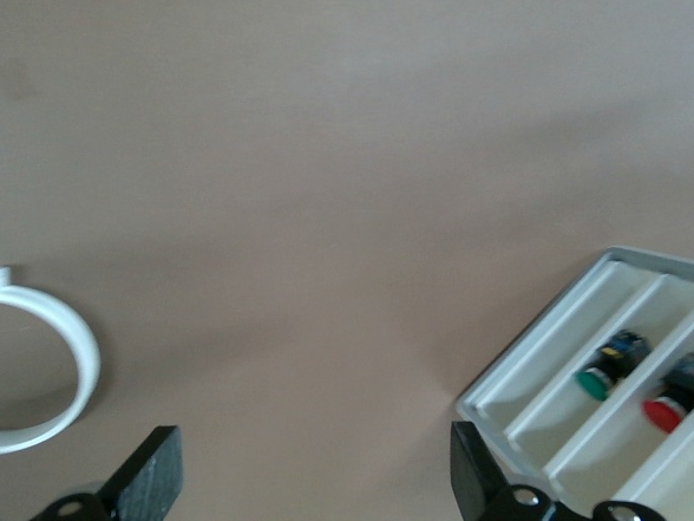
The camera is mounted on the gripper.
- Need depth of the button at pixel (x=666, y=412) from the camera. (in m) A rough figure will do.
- 0.41 m
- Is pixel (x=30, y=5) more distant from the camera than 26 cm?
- yes
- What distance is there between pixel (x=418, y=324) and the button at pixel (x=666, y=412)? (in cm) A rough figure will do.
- 25 cm
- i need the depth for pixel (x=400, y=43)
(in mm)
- 455 mm
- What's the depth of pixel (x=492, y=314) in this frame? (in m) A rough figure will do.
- 0.55 m
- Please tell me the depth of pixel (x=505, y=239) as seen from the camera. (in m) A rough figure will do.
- 0.53 m
